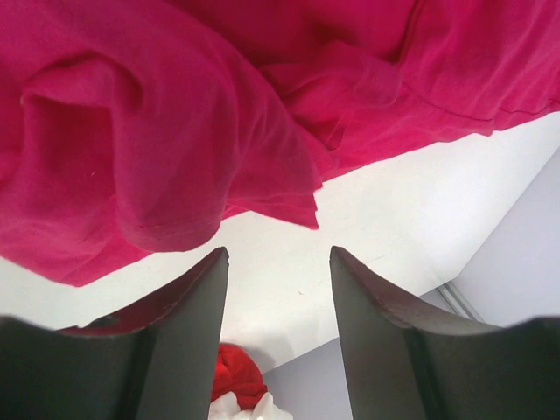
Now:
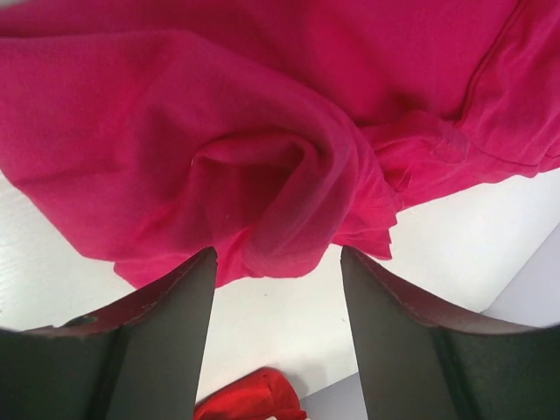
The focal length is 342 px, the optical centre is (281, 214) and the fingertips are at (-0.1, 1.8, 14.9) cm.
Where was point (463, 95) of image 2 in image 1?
[402, 32]
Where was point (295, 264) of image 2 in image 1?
[176, 236]
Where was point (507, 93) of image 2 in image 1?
[454, 31]
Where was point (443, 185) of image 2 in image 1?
[388, 143]
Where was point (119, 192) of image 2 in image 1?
out of view
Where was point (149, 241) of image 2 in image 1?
out of view
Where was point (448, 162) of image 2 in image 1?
[377, 103]
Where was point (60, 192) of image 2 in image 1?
out of view
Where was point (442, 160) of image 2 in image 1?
[370, 102]
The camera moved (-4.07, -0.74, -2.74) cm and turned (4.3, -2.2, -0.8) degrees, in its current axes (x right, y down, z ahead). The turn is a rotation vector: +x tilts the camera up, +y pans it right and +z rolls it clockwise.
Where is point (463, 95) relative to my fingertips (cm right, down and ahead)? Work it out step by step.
Match in image 1: (402, 32)
Lens distortion: small
Corrected for the turn = (402, 32) rotated by (-4.3, 2.2, 0.8) degrees = (415, 63)
Shift in x = 415 - 463 = -48 px
Pixels from centre = 415 - 281 = 134 px
Depth = (focal length × move right - pixels from centre × move ahead) / shift = (342 × (-4.07) - 134 × (-2.74)) / (-48) = (-1391.94 - (-367.16)) / (-48) = -1024.78 / (-48) = 21.3 cm
Right of the camera = (x - centre x) × depth / focal length = (463 - 281) × 21.3 / 342 = 11.3 cm
Down from the camera = (y - centre y) × depth / focal length = (95 - 214) × 21.3 / 342 = -7.4 cm
From the fingertips = (right, down, depth) - fingertips = (11.3, -7.4, 21.3) - (-0.1, 1.8, 14.9) = (11.4, -9.2, 6.4) cm
Between the fingers? no
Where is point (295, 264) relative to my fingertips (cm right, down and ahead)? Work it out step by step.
Match in image 1: (176, 236)
Lens distortion: small
Corrected for the turn = (176, 236) rotated by (-4.3, 2.2, 0.8) degrees = (189, 260)
Shift in x = 189 - 295 = -106 px
Pixels from centre = 189 - 281 = -92 px
Depth = (focal length × move right - pixels from centre × move ahead) / shift = (342 × (-4.07) - (-92) × (-2.74)) / (-106) = (-1391.94 - 252.08) / (-106) = -1644.02 / (-106) = 15.5 cm
Right of the camera = (x - centre x) × depth / focal length = (295 - 281) × 15.5 / 342 = 0.6 cm
Down from the camera = (y - centre y) × depth / focal length = (264 - 214) × 15.5 / 342 = 2.3 cm
From the fingertips = (right, down, depth) - fingertips = (0.6, 2.3, 15.5) - (-0.1, 1.8, 14.9) = (0.7, 0.5, 0.6) cm
Between the fingers? yes
